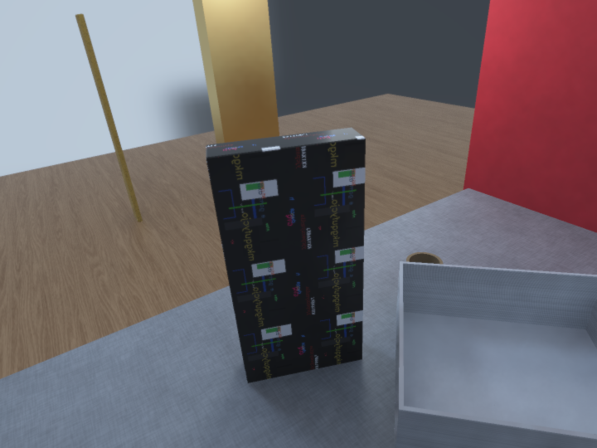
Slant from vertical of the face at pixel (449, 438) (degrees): 0
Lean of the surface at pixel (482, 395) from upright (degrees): 90
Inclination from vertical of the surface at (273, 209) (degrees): 0
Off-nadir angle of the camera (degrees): 62
